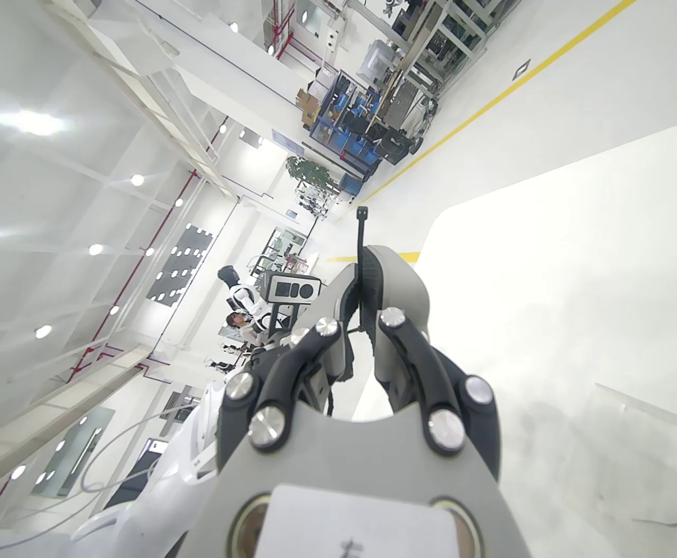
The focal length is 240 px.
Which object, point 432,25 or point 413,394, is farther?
point 432,25

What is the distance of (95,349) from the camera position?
5.391 meters

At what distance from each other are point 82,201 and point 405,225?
5310 millimetres

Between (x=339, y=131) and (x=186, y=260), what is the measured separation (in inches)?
197.95

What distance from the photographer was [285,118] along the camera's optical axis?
4.091 m

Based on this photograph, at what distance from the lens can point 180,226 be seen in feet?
19.545

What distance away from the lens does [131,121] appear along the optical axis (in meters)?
4.177

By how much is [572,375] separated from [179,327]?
753.3 cm

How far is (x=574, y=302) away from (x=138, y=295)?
308.31 inches

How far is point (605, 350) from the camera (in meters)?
0.222

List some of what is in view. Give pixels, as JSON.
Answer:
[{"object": "thin black plastic zip tie", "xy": [361, 233]}]

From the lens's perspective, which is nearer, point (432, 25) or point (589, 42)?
point (589, 42)

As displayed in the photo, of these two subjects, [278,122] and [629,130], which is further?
[278,122]

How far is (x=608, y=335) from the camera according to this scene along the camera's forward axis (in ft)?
0.740

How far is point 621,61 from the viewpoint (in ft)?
3.700

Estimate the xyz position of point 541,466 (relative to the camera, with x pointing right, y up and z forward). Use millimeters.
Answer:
(172, -194, 222)

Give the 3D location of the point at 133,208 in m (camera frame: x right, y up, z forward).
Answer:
(-4.715, 1.101, 4.926)

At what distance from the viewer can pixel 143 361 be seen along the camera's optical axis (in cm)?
560.4
